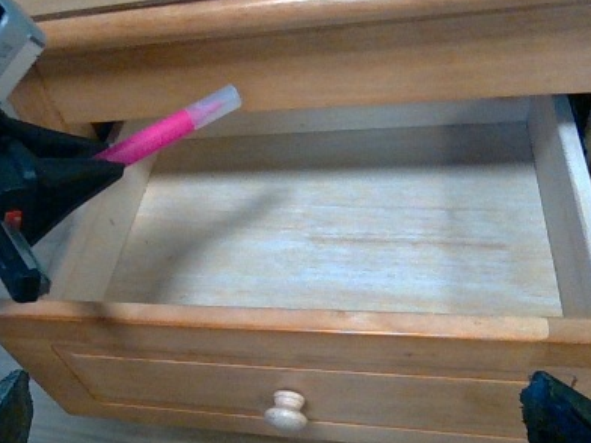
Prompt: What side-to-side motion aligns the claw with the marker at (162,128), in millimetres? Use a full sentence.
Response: I need to move sideways to line up with the marker at (162,128), and the move is 41 mm to the left.

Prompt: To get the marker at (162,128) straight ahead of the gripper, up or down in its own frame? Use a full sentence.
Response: For pointing at the marker at (162,128), the required vertical shift in the end effector's frame is down.

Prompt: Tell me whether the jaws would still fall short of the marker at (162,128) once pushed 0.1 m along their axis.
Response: Yes

